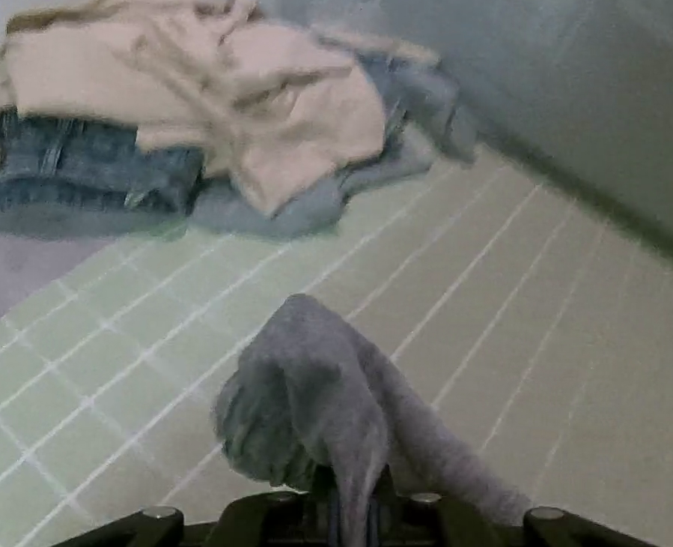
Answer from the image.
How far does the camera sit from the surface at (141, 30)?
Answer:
35.7 centimeters.
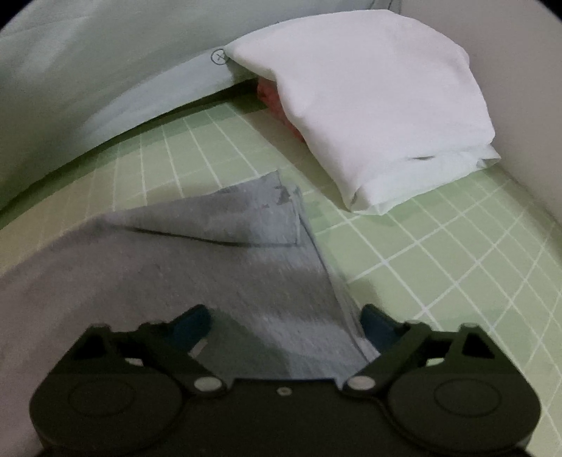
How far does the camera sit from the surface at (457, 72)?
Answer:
19.1 centimeters.
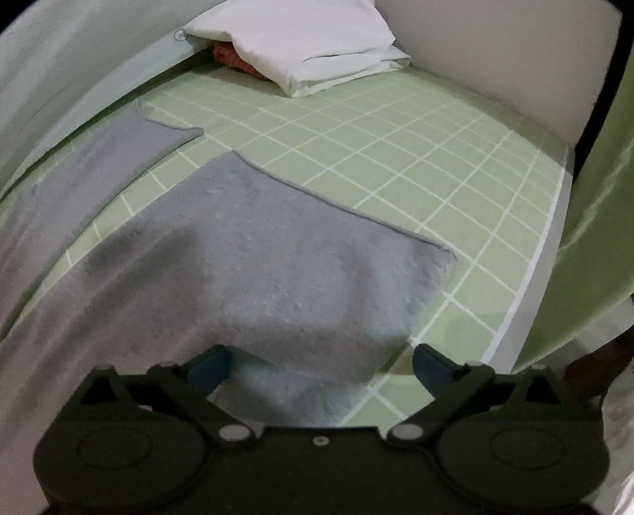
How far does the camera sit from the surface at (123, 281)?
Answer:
16.3 centimeters.
